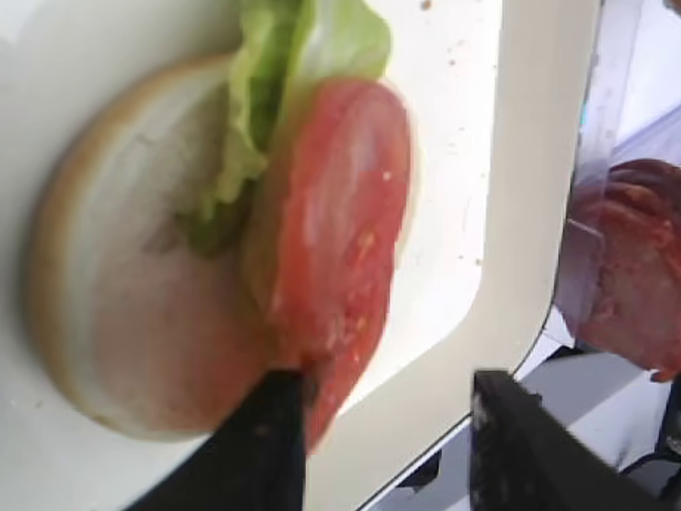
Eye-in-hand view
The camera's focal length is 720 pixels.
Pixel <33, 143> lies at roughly 12 cm from the camera.
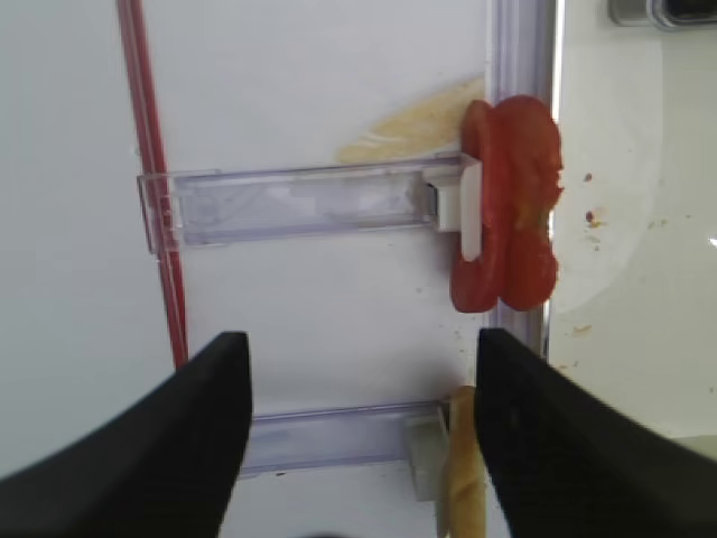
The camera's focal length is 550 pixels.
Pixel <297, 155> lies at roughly 26 cm from the camera.
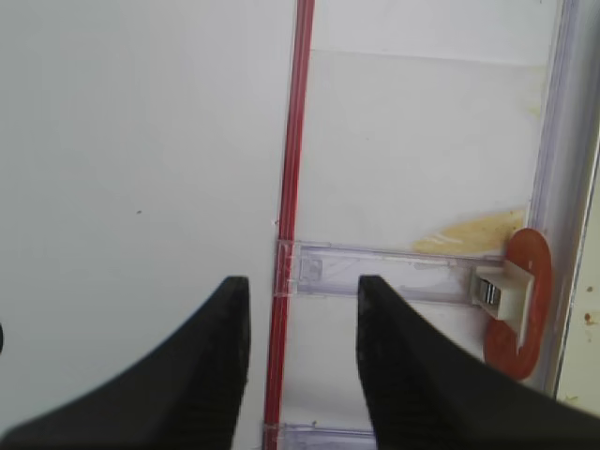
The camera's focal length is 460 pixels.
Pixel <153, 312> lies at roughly 32 cm from the camera.
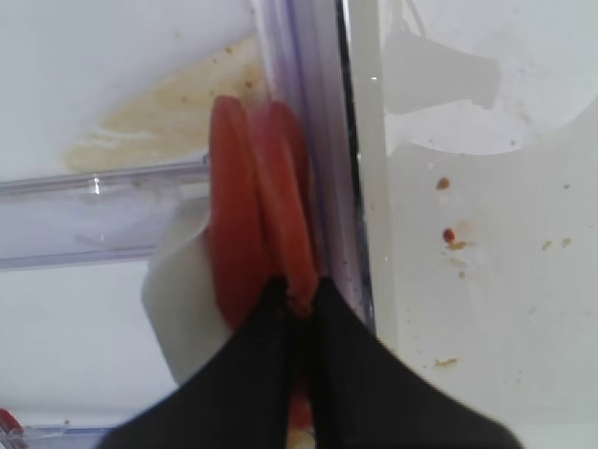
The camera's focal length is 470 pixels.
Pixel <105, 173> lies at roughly 15 cm from the camera.
